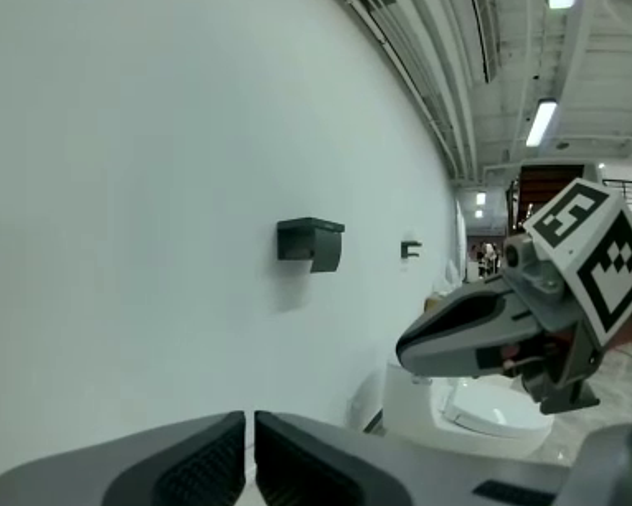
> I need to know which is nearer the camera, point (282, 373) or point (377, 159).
point (282, 373)
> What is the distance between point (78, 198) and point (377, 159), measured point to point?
approximately 1254 millimetres
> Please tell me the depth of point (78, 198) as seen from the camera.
approximately 267 millimetres
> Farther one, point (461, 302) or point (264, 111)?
point (264, 111)
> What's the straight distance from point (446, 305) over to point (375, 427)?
approximately 1425 millimetres
